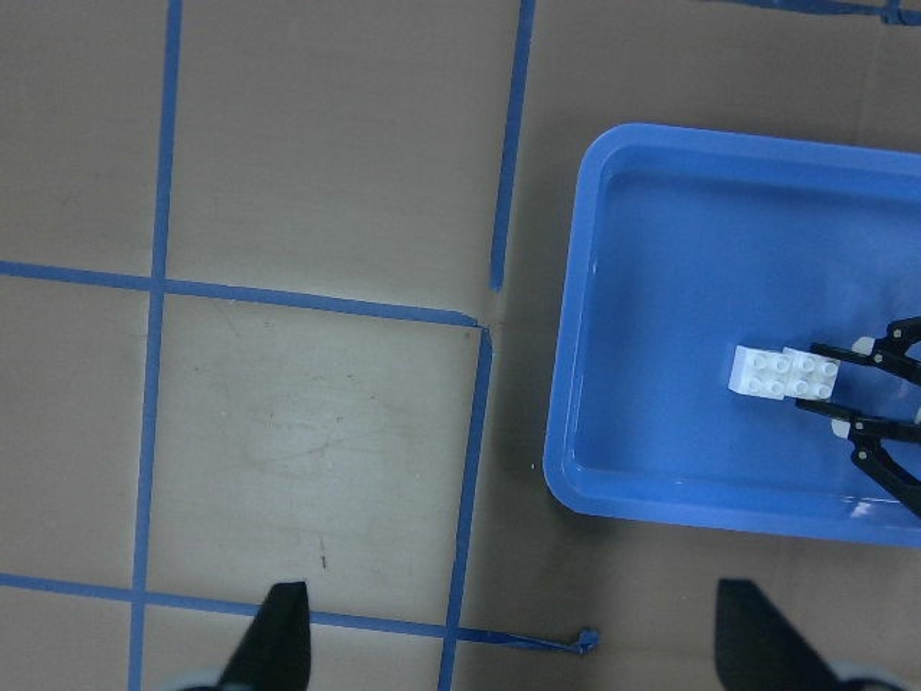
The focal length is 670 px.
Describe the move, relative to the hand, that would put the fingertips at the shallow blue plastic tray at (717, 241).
Right by 16.7 cm, up by 10.0 cm, forward by 32.3 cm.
